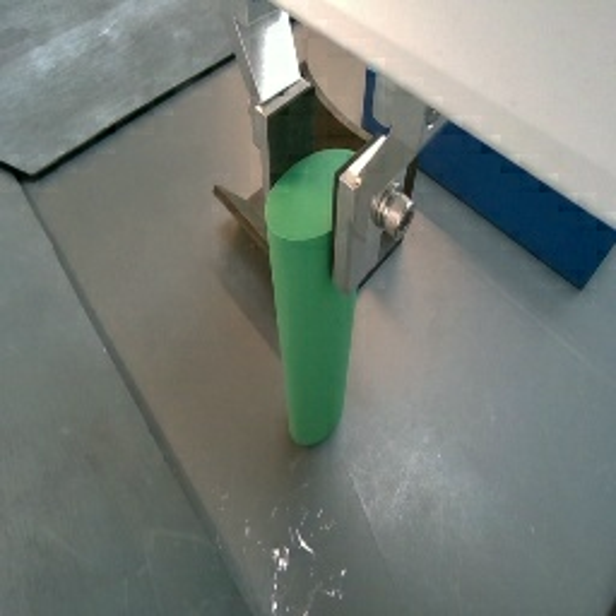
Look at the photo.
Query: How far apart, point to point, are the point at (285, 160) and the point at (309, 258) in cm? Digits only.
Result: 3.3
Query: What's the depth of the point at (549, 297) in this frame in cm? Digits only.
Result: 29.1
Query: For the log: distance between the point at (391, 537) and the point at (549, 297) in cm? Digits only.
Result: 19.1
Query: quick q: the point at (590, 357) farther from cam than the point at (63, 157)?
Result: no
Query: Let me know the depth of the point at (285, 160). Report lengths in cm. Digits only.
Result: 14.9
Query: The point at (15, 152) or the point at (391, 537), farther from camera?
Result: point at (15, 152)
